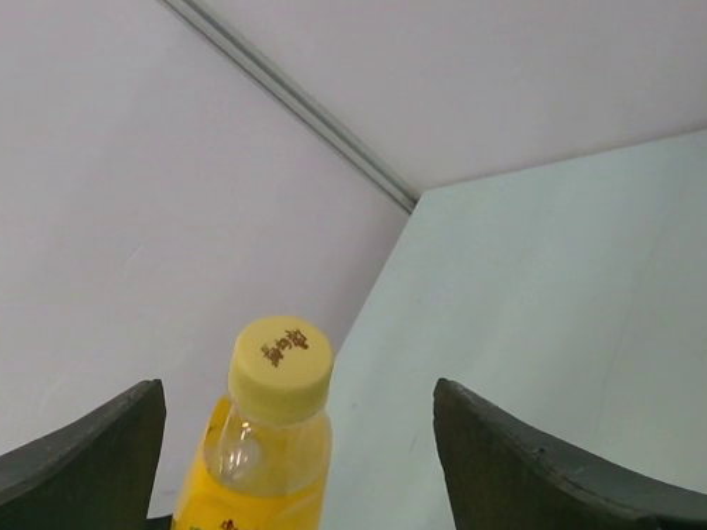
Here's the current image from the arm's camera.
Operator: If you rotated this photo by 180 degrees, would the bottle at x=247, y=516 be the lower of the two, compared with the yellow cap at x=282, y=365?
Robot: no
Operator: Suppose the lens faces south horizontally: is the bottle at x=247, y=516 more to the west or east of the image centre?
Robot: east
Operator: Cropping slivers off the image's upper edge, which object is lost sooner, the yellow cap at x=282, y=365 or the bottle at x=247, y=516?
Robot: the yellow cap
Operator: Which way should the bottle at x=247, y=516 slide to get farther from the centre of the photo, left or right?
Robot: left
